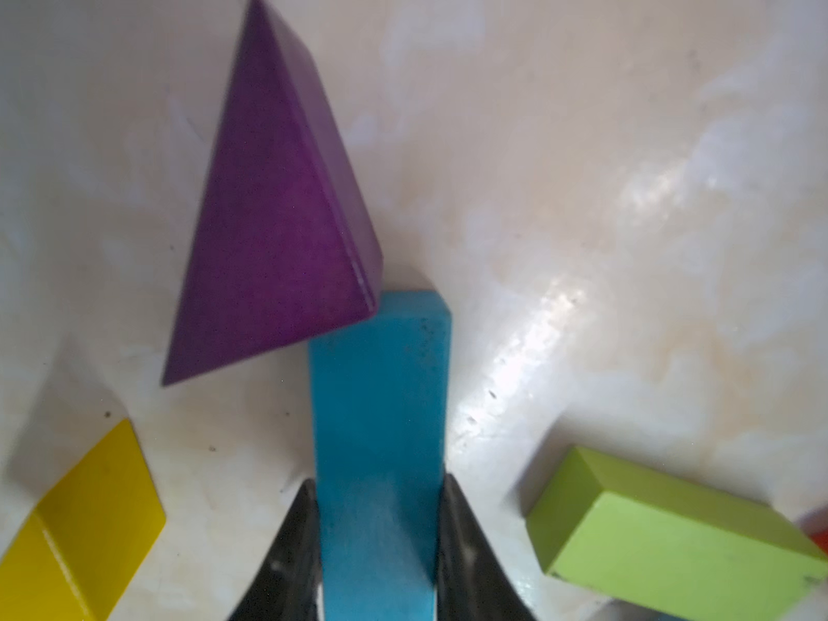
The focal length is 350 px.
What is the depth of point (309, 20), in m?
0.07
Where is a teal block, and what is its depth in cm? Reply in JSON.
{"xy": [376, 363], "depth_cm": 7.3}
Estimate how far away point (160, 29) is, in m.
0.07
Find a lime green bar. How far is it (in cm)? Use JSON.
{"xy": [635, 533], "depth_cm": 8.5}
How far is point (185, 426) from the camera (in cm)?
10.2
